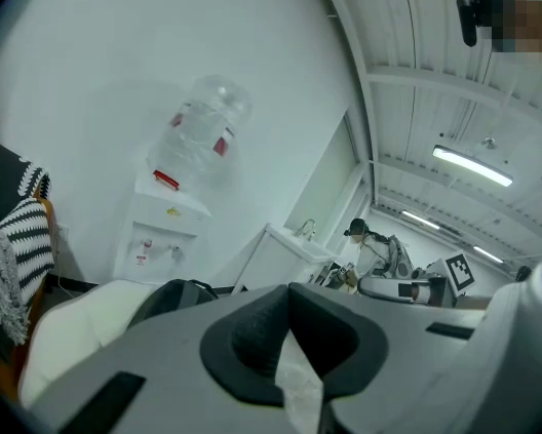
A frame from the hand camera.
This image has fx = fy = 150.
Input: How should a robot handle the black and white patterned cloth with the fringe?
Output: Grip a fold of the fabric gently and lift it slowly, so the fringe doesn't snag.
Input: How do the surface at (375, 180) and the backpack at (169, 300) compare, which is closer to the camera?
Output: The closer one is the backpack at (169, 300).
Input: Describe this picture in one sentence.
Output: A tilted wrist-camera view shows a room with white walls, a water dispenser, a sink, a robot arm and a ceiling with long lights, with dark gripper parts in the foreground.
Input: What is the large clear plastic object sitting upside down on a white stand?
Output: It is a water jug on top of a water dispenser.
